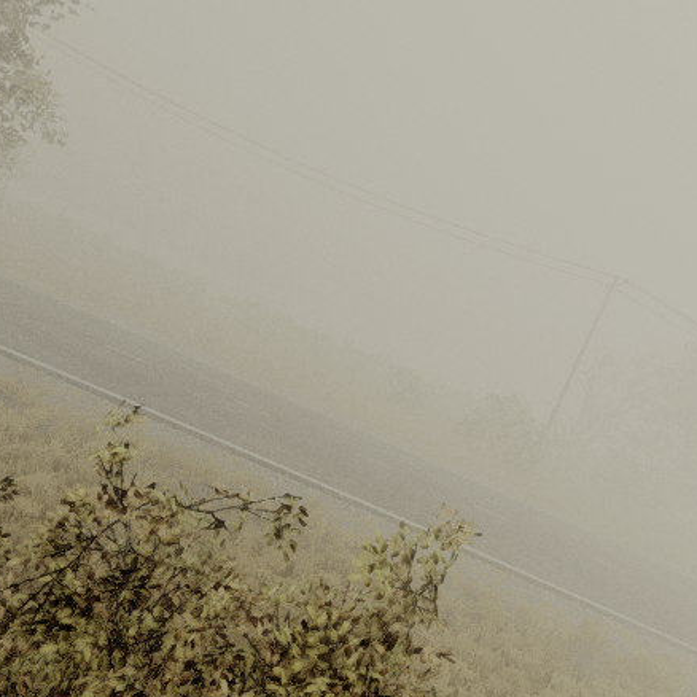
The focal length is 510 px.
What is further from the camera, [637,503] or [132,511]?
[637,503]

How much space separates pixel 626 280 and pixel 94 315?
26068 mm

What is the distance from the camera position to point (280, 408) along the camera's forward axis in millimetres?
21343

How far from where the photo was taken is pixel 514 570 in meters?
15.2

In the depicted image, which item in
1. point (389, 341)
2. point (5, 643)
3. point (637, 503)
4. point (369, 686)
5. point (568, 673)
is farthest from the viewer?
point (389, 341)

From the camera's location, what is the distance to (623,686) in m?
11.6

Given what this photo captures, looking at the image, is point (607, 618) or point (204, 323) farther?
point (204, 323)

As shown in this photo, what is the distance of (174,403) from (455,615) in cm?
1104

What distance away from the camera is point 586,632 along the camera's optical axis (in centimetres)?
1262

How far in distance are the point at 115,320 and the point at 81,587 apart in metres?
23.1

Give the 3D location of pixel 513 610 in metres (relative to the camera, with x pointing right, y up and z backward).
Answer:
(4.43, -7.00, -13.02)

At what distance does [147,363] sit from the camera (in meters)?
20.2

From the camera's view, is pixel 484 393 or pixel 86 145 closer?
pixel 484 393

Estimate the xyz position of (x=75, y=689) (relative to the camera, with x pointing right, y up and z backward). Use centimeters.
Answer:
(-225, -287, -456)

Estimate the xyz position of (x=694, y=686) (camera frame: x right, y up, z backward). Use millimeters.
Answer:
(9549, -9344, -12777)

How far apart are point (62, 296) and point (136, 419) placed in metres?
23.8

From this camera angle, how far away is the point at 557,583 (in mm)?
15416

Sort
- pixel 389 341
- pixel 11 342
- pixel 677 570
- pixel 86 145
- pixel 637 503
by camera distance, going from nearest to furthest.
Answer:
pixel 11 342, pixel 677 570, pixel 637 503, pixel 389 341, pixel 86 145
